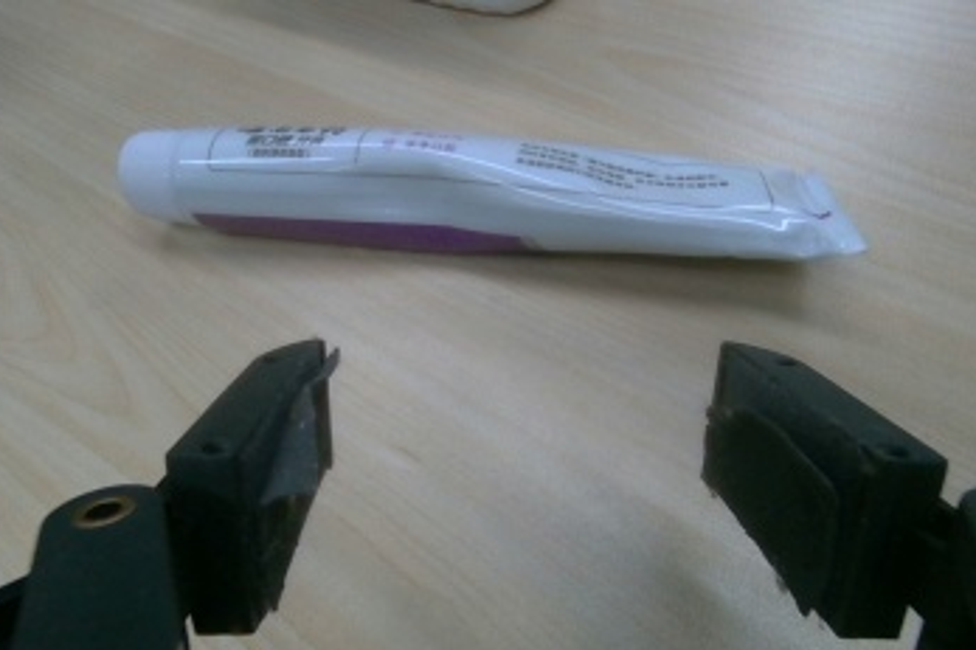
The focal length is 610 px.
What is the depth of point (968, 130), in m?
0.18
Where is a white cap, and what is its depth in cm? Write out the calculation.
Pixel: (147, 153)
Endpoints: (145, 134), (157, 217)
Apparent span = √((157 − 145)² + (217 − 134)²) = 84 px
True span ≈ 2.4 cm
Distance = focal length × true span ÷ apparent span = 610 × 2.4 ÷ 84 = 17.4 cm
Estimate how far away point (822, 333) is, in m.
0.15
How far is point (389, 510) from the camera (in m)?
0.14
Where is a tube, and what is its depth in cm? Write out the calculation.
Pixel: (412, 189)
Endpoints: (118, 171), (845, 217)
Apparent span = √((845 − 118)² + (217 − 171)²) = 728 px
True span ≈ 20.0 cm
Distance = focal length × true span ÷ apparent span = 610 × 20.0 ÷ 728 = 16.8 cm
